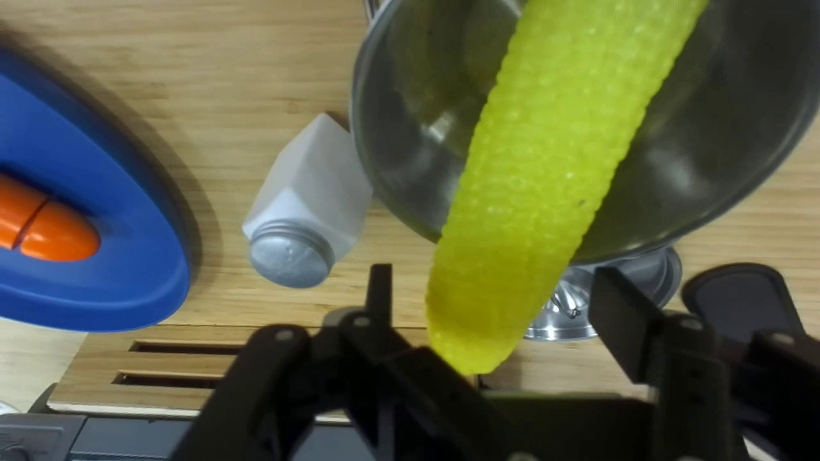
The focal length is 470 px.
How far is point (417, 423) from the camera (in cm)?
8.7
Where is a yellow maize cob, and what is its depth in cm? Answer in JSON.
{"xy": [593, 50], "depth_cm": 11.6}
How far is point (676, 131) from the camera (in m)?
0.16
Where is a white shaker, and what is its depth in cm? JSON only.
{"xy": [303, 225], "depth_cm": 17.0}
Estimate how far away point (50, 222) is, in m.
0.25
